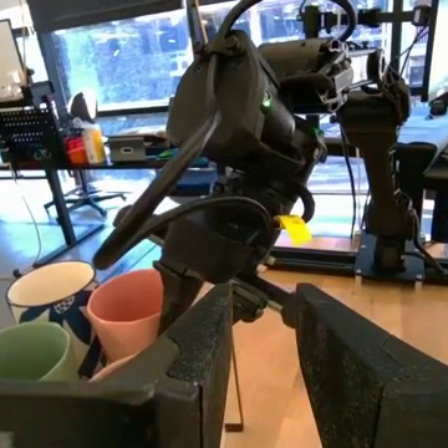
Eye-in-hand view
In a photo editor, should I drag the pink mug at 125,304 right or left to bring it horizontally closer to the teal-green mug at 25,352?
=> left
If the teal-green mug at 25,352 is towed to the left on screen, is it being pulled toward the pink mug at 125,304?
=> no
